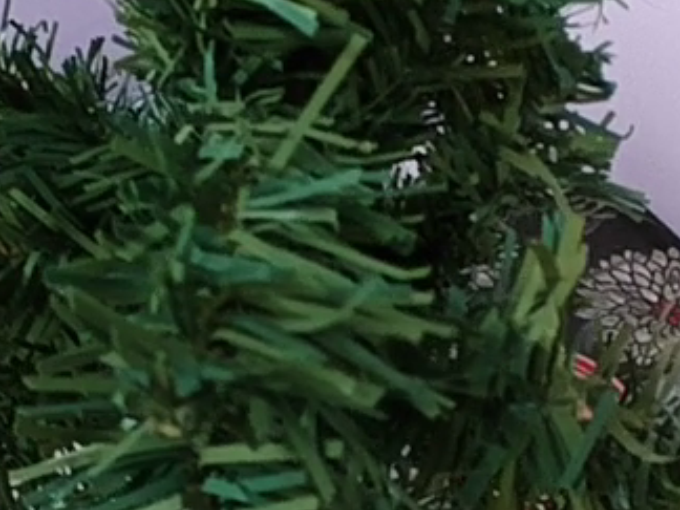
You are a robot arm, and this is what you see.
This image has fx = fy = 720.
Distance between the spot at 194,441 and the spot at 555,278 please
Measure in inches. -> 1.8 inches
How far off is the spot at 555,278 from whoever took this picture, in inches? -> 3.3 inches
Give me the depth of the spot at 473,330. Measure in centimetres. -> 8.3 centimetres
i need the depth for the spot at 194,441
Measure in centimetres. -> 6.3 centimetres
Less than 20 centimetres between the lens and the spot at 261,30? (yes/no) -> Yes
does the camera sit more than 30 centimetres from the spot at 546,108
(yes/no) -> No
